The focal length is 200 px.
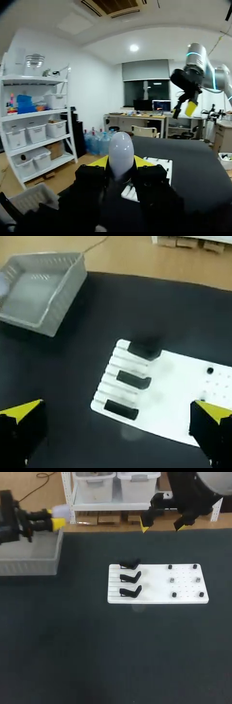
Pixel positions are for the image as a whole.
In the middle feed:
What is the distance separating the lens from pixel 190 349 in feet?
1.25

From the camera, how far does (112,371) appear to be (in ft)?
1.32

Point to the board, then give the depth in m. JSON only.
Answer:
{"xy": [168, 391], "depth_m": 0.356}

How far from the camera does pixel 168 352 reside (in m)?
0.39

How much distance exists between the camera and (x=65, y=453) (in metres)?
0.36

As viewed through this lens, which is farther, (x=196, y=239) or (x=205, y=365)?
(x=196, y=239)

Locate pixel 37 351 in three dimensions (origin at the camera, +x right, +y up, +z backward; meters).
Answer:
(-0.199, 0.000, -0.482)

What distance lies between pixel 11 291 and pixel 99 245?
57.86 inches

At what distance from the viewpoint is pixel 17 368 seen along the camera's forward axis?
0.48 m

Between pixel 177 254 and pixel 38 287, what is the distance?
4.357 ft

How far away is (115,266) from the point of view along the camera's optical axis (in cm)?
161.5

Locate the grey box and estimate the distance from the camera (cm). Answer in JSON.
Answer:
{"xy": [36, 289], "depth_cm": 58.7}

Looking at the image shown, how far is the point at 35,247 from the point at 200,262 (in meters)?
1.97

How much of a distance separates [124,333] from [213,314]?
20.3 cm

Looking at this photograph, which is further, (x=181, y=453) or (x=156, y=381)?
(x=156, y=381)

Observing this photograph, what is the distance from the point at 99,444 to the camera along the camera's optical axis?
1.166 feet

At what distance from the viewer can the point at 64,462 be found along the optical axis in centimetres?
35.5

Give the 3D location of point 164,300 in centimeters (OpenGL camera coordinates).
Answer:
(11.1, 11.8, -44.4)

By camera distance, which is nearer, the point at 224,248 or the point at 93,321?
the point at 93,321
